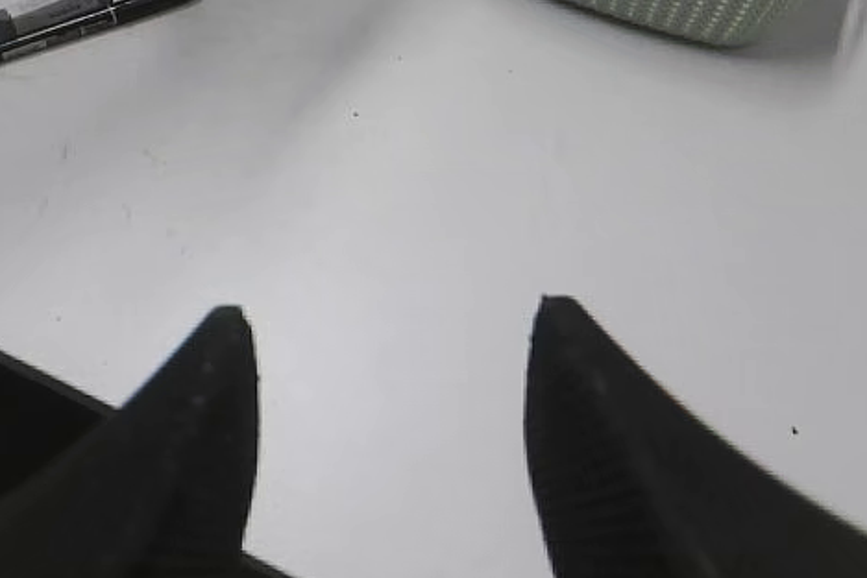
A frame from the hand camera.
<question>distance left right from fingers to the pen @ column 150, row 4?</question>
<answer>For the fingers to line up with the pen @ column 150, row 4, the hand should shift 12.4 centimetres left.</answer>
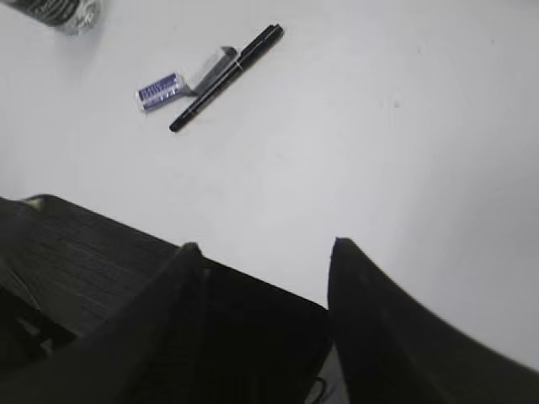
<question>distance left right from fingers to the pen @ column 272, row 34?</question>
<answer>For the fingers to line up with the pen @ column 272, row 34, the hand should shift 1.0 centimetres right.</answer>
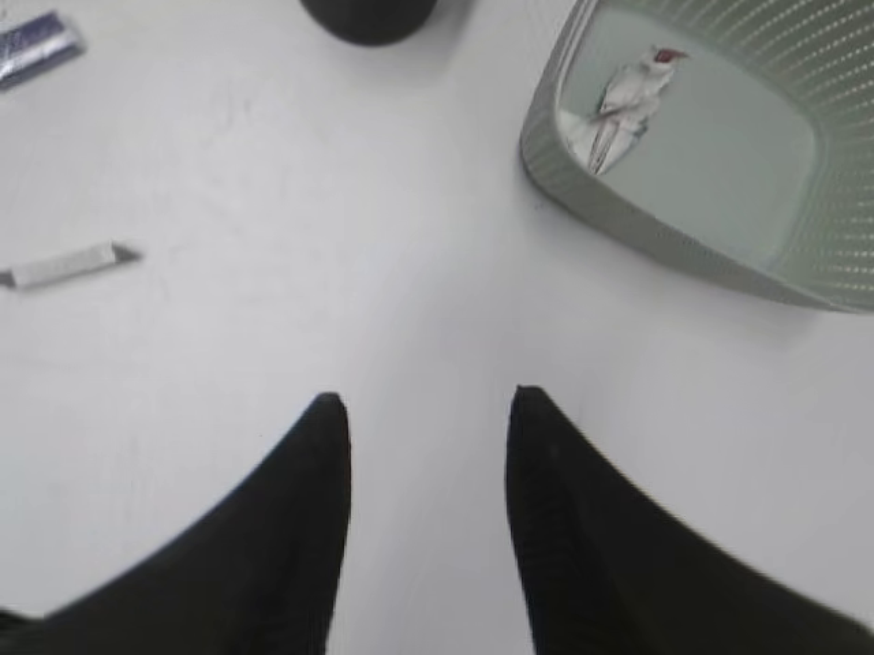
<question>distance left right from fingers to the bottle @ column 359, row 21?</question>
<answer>For the fingers to line up with the bottle @ column 359, row 21, the hand should shift 3.1 centimetres left.</answer>
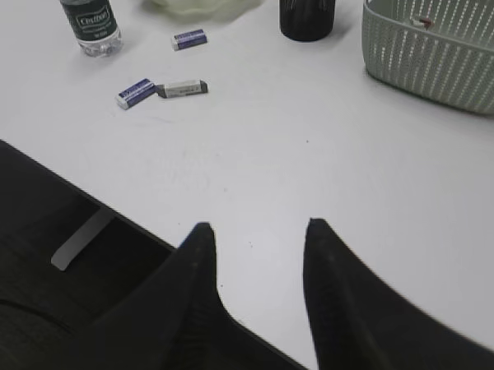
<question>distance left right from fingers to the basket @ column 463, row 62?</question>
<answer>For the fingers to line up with the basket @ column 463, row 62, the hand should shift 21.4 centimetres right.</answer>
